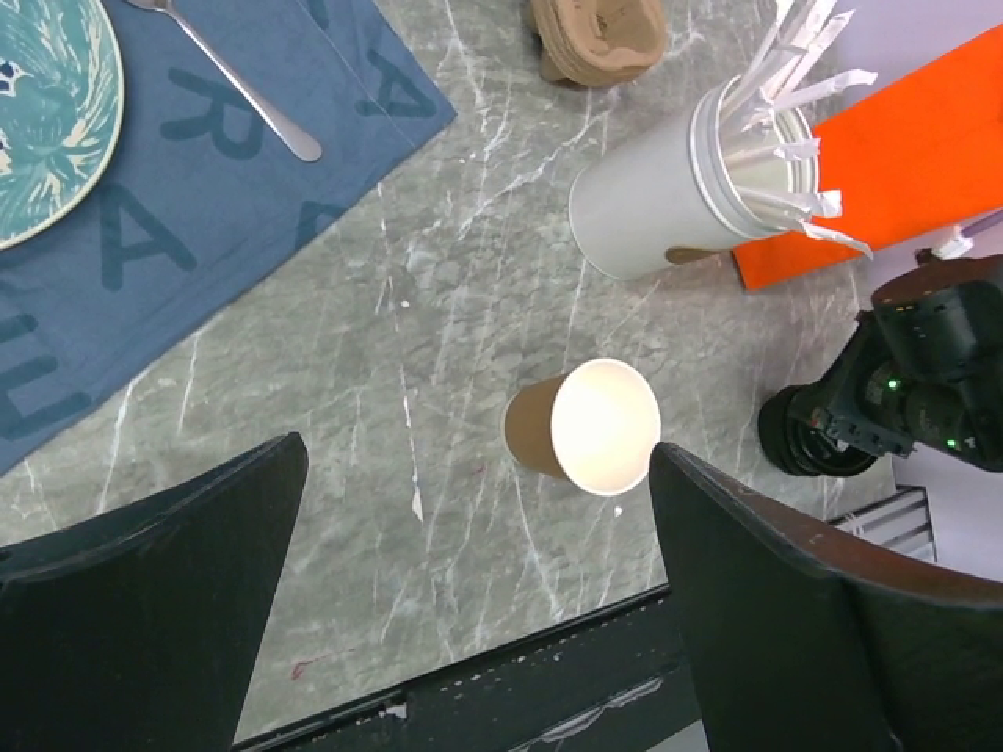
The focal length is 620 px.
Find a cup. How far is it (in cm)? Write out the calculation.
Position in the image: (583, 426)
Edges: (560, 479), (610, 359)
Span in pixels = √((610 − 560)² + (479 − 359)²) = 130 px
True span ≈ 8.4 cm
Depth = focal length × true span ÷ span in pixels = 620 × 8.4 ÷ 130 = 40.1 cm
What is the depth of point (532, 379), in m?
0.477
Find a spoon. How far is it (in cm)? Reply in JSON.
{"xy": [293, 137], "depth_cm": 39.6}
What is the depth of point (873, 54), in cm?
71.8
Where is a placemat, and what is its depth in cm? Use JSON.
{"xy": [204, 202], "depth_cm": 36.6}
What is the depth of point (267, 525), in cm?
12.6
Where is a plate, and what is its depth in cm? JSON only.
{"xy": [60, 58], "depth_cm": 32.3}
